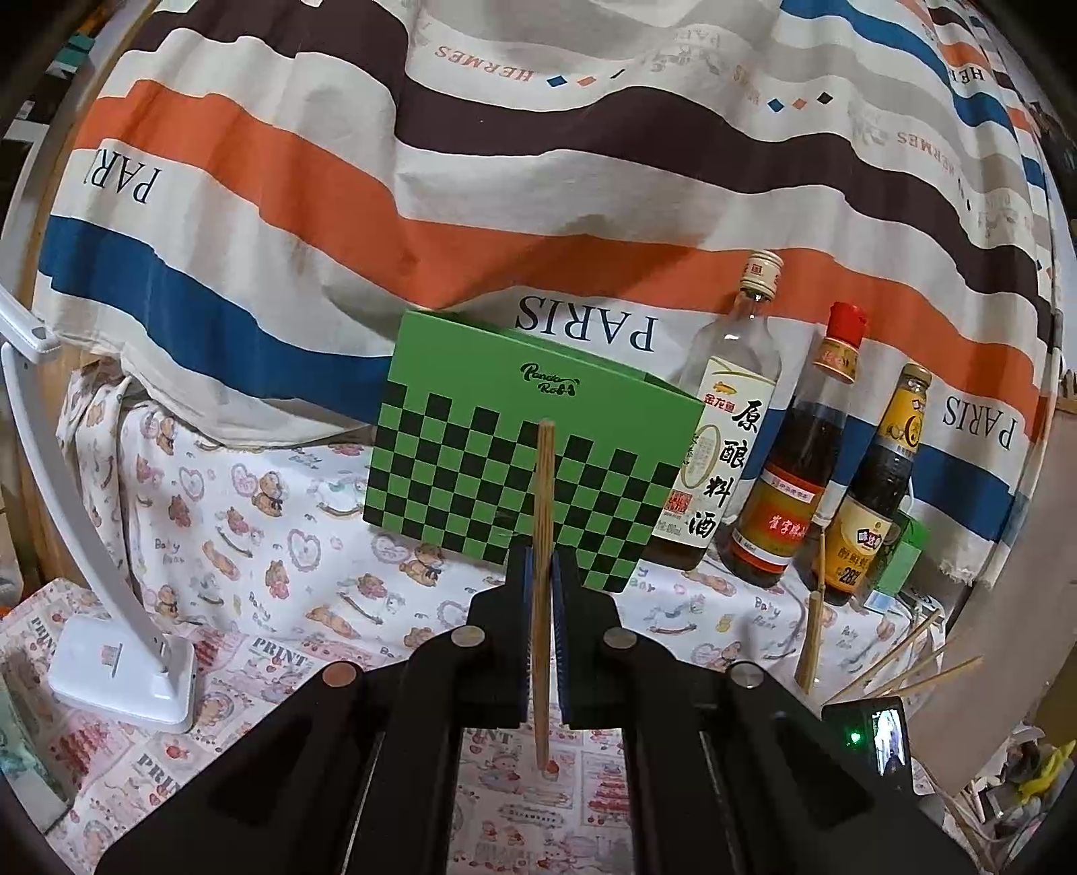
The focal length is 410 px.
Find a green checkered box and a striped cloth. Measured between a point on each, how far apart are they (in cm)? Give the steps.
Green checkered box: at (469, 393), depth ≈ 21.6 cm
Striped cloth: at (282, 174), depth ≈ 19.0 cm
Gap across the image ≈ 20.2 cm
Depth gap = 21.6 − 19.0 = 2.6 cm
Straight-line distance = √(gap across the image² + depth gap²) = √(20.2² + 2.6²) = 20.4 cm
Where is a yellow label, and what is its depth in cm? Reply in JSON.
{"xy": [858, 530], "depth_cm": 29.3}
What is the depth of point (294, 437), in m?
0.291
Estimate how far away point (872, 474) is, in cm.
28.9
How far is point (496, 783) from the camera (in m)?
0.217
